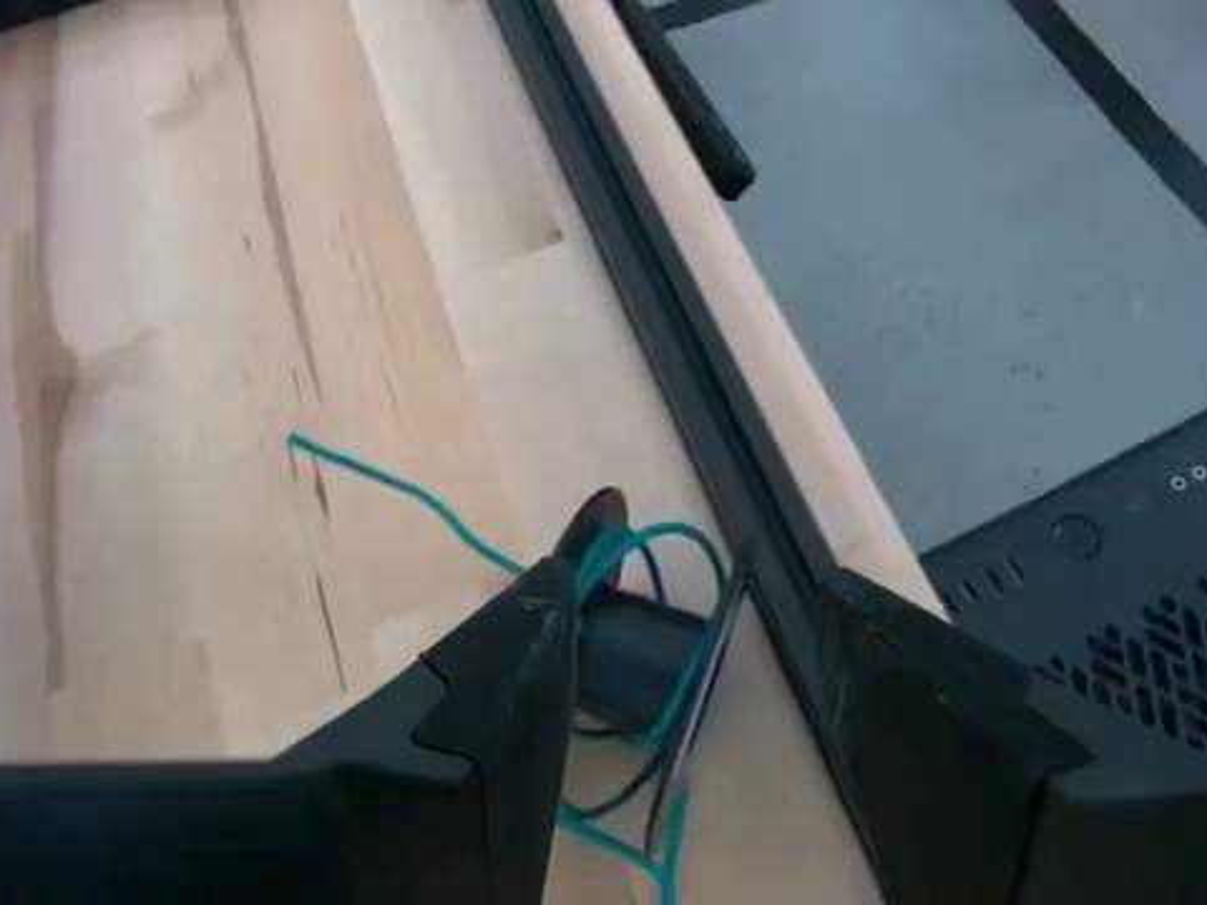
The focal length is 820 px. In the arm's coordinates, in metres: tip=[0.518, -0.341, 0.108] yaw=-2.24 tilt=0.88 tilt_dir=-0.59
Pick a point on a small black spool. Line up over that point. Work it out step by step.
Small black spool: pixel (634, 659)
Where the gripper would land: (708, 708)
Gap right in the image ≈ -0.014 m
Gap up in the image ≈ 0.008 m
Image right, in the arm's axes = (cos(yaw), sin(yaw)) = (cos(-2.24), sin(-2.24)) = (-0.620, -0.784)
Image up, in the arm's axes = (-sin(yaw), cos(yaw)) = (0.784, -0.620)
Move = gap right × image right + gap up × image up = -0.014 × (-0.620, -0.784) + 0.008 × (0.784, -0.620) = (0.015, 0.006) m
Goal = tip + move = (0.518, -0.341) + (0.015, 0.006) = (0.533, -0.335) m
Distance to move = √(0.015² + 0.006²) = 0.016 m
Already lined up (within 0.02 m)? 0.016 < 0.02, so yes
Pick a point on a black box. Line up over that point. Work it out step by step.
Black box: pixel (1178, 604)
Where the gripper would land: (708, 708)
Gap right in the image ≈ 0.218 m
Gap up in the image ≈ 0.086 m
Image right, in the arm's axes = (cos(yaw), sin(yaw)) = (cos(-2.24), sin(-2.24)) = (-0.620, -0.784)
Image up, in the arm's axes = (-sin(yaw), cos(yaw)) = (0.784, -0.620)
Move = gap right × image right + gap up × image up = 0.218 × (-0.620, -0.784) + 0.086 × (0.784, -0.620) = (-0.068, -0.224) m
Goal = tip + move = (0.518, -0.341) + (-0.068, -0.224) = (0.450, -0.565) m
Distance to move = √((-0.068)² + (-0.224)²) = 0.234 m
Already lined up (within 0.02 m)? 0.234 ≥ 0.02, so no
